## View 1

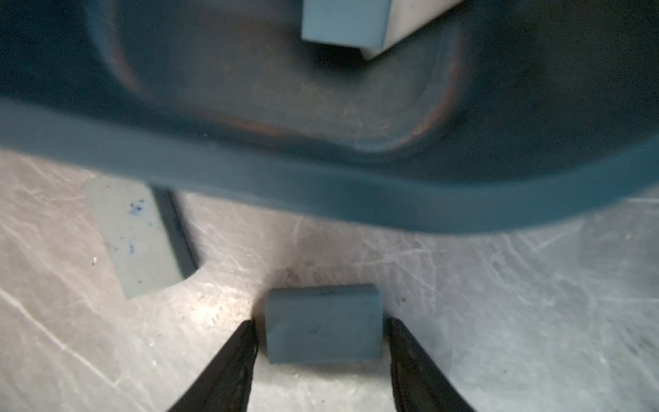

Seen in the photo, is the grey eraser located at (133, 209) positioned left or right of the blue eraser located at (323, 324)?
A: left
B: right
A
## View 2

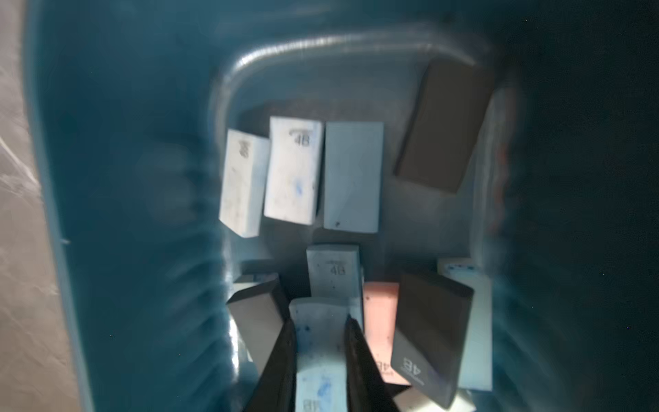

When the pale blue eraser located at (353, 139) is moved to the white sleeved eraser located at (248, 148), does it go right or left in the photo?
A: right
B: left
B
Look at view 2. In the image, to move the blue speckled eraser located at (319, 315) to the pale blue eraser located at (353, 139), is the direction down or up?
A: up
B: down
A
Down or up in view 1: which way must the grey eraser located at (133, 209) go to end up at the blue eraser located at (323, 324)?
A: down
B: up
A
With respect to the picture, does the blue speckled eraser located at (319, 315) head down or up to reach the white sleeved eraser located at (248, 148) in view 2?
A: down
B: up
B
